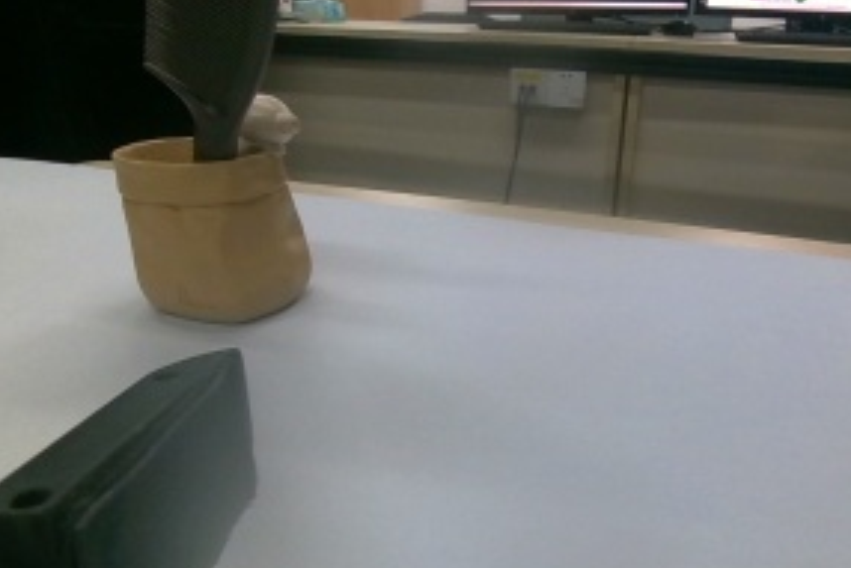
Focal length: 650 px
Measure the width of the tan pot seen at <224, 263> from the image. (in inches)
3.0
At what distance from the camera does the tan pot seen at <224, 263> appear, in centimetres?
29.9
